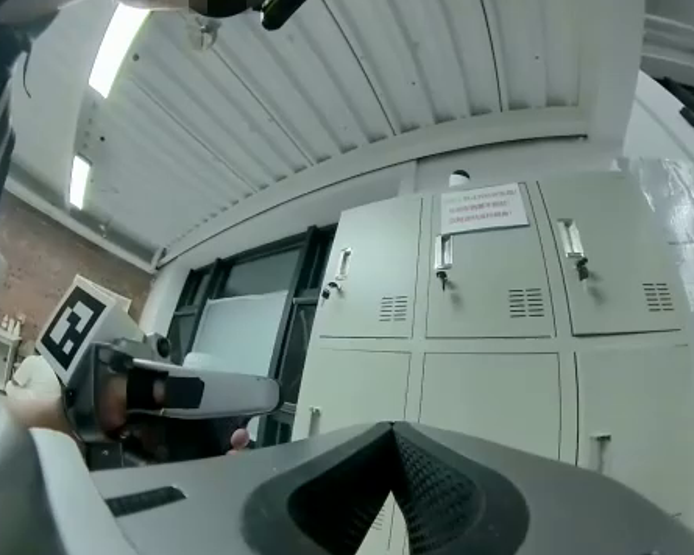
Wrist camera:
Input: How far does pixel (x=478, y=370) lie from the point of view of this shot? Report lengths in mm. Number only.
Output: 368
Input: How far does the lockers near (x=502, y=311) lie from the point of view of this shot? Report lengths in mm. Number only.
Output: 393
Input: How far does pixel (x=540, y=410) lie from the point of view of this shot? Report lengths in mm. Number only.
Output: 272
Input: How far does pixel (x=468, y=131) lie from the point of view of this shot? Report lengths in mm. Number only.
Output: 1193
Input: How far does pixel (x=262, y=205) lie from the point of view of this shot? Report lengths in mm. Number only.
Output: 2209
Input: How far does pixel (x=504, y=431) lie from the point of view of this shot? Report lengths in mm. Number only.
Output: 290
